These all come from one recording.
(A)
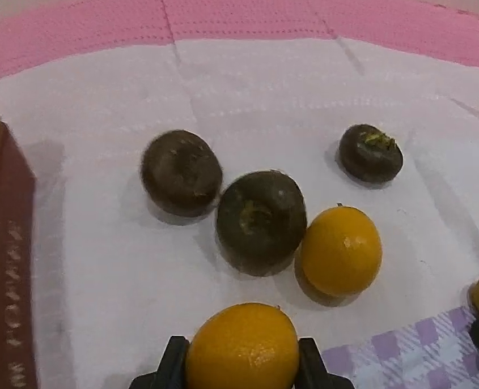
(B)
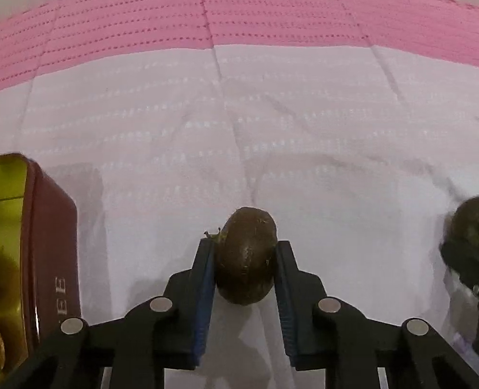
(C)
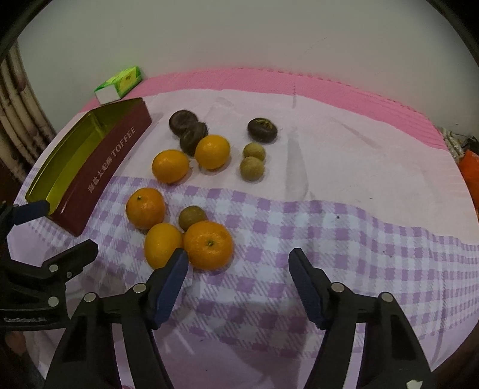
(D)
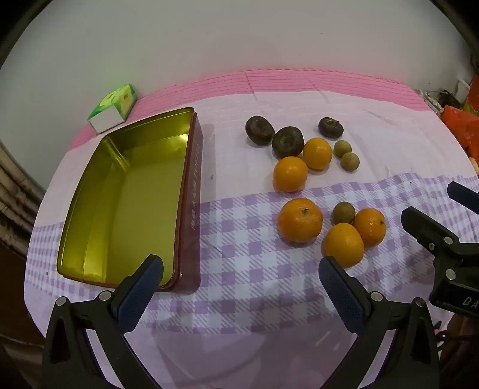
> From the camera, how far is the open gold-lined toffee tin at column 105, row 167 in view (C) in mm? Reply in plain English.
The open gold-lined toffee tin at column 105, row 167 in view (C) lies at roughly 197 millimetres from the camera.
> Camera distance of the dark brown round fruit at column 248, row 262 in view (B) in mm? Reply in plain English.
Along the camera's viewing axis, the dark brown round fruit at column 248, row 262 in view (B) is 107 millimetres out.
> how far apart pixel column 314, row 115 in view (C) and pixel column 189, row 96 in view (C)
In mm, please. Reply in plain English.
Measured in 3D, the distance from pixel column 314, row 115 in view (C) to pixel column 189, row 96 in view (C) is 242 millimetres.
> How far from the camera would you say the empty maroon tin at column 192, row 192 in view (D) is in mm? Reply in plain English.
The picture puts the empty maroon tin at column 192, row 192 in view (D) at a depth of 175 millimetres.
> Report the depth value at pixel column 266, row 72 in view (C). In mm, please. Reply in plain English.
Seen from the camera, pixel column 266, row 72 in view (C) lies at a depth of 370 millimetres.
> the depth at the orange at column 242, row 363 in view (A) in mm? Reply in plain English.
The estimated depth of the orange at column 242, row 363 in view (A) from the camera is 89 millimetres.
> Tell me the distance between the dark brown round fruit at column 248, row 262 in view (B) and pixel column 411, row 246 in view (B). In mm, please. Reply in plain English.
The vector from the dark brown round fruit at column 248, row 262 in view (B) to pixel column 411, row 246 in view (B) has a length of 110 millimetres.
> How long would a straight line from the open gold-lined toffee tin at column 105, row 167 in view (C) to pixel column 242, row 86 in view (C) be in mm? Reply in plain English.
Pixel column 242, row 86 in view (C) lies at a distance from the open gold-lined toffee tin at column 105, row 167 in view (C) of about 302 millimetres.
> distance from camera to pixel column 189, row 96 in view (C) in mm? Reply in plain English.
The depth at pixel column 189, row 96 in view (C) is 318 millimetres.
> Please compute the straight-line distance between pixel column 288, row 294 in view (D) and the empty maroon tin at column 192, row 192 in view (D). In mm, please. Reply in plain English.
Straight-line distance, pixel column 288, row 294 in view (D) to the empty maroon tin at column 192, row 192 in view (D): 132 millimetres.
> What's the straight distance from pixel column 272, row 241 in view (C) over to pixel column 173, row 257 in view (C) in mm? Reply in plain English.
A string stretched from pixel column 272, row 241 in view (C) to pixel column 173, row 257 in view (C) would measure 88 millimetres.
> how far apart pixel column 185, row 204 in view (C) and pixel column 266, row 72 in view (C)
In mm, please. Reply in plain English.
Pixel column 266, row 72 in view (C) lies at a distance from pixel column 185, row 204 in view (C) of about 397 millimetres.
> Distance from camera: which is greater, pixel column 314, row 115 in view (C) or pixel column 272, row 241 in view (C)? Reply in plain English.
Of pixel column 314, row 115 in view (C) and pixel column 272, row 241 in view (C), the camera is farther from pixel column 314, row 115 in view (C).
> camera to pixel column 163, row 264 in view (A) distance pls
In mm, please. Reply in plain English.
From where the picture was taken, pixel column 163, row 264 in view (A) is about 155 millimetres away.
